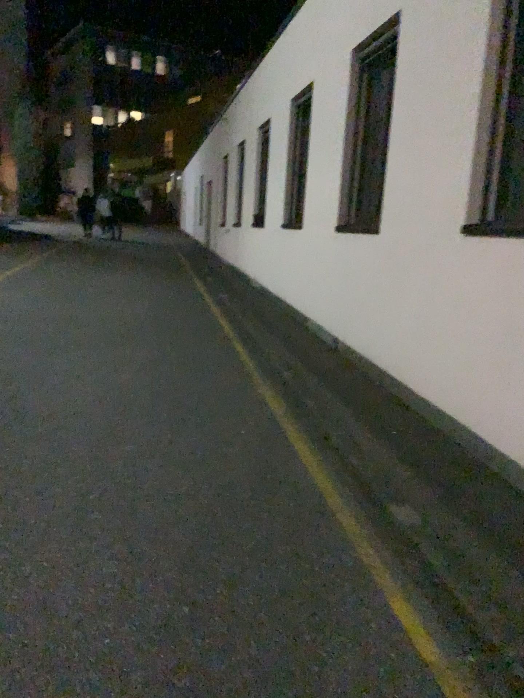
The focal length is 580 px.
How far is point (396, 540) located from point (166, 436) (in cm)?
150

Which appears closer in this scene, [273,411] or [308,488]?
[308,488]

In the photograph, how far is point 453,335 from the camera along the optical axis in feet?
12.3

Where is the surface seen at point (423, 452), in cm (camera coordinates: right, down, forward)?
(96, 66, 346)

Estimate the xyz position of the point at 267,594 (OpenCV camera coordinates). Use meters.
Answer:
(0.02, 0.93, 2.13)

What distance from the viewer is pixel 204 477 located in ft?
9.88

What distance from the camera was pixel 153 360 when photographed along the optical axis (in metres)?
4.96

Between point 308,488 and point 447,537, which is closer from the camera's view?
point 447,537

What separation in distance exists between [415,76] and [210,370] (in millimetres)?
2809

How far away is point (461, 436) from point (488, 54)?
230cm

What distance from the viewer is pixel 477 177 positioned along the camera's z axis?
357 centimetres

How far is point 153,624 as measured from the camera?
6.31ft

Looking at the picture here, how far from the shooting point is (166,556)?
2.30 meters

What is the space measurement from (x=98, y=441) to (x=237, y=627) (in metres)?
1.63

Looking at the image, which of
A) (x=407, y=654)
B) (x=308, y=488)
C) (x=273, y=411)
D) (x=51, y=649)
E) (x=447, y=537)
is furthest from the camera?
(x=273, y=411)

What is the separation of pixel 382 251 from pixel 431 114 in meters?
1.16

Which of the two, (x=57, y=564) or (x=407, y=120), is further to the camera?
(x=407, y=120)

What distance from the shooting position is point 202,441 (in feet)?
11.3

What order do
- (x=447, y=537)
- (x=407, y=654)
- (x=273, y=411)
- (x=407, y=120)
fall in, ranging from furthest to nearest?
(x=407, y=120)
(x=273, y=411)
(x=447, y=537)
(x=407, y=654)

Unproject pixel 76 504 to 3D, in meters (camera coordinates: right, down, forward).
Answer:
(-0.83, 0.73, 2.60)

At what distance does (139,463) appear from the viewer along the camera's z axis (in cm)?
307

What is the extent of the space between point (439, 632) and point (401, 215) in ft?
10.6

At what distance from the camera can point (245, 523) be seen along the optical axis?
260 cm
